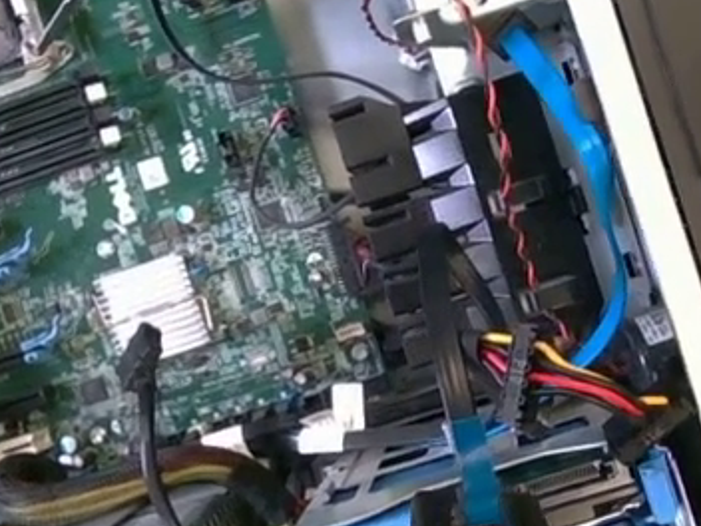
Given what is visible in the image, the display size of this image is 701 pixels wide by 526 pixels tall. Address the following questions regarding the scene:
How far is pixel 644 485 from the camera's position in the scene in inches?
8.23

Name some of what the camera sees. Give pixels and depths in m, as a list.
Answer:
- motherboard [78,214]: 0.385 m

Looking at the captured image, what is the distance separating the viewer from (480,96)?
27.3cm

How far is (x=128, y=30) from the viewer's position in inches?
15.00

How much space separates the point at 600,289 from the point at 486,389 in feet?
0.313

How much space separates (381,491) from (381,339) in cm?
12.5

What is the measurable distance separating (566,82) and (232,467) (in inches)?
7.33

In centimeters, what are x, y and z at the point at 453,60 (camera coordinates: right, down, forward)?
(3.7, -7.1, 27.8)

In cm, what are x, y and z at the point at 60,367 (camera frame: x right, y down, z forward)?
(-13.9, 5.1, 38.7)

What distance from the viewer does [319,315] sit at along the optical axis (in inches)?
14.50

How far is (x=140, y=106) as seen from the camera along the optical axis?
381mm

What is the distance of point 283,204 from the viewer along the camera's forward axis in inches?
14.59

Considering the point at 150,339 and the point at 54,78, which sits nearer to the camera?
the point at 150,339

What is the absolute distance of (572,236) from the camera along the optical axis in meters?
0.267

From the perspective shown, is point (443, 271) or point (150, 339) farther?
point (150, 339)

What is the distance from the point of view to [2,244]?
38.9 centimetres

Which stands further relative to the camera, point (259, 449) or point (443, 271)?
point (259, 449)

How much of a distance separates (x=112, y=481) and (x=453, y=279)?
0.542ft
